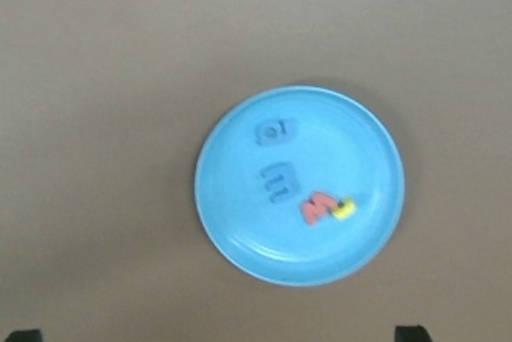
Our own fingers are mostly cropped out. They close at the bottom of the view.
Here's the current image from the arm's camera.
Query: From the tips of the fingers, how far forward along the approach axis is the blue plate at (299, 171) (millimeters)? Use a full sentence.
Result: The along-axis distance from the fingertips to the blue plate at (299, 171) works out to 418 millimeters.
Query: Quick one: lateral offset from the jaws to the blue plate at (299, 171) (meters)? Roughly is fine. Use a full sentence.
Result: The off-center distance of the blue plate at (299, 171) from the gripper centerline is 0.05 meters right.
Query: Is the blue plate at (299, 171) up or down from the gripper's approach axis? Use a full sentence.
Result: For pointing at the blue plate at (299, 171), the required vertical shift in gripper coordinates is down.
